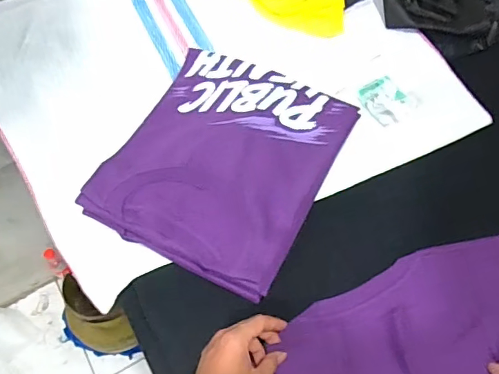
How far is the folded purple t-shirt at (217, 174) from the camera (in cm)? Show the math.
Endpoints: (276, 71), (176, 264)
Actual size: about 31.5 cm
Size in the image = sqrt((276 - 176)^2 + (264 - 71)^2) = 217 px
Focal length: about 480 px
Distance from the camera = focal length * actual size / size in the image = 480 * 31.5 / 217 = 69.7 cm
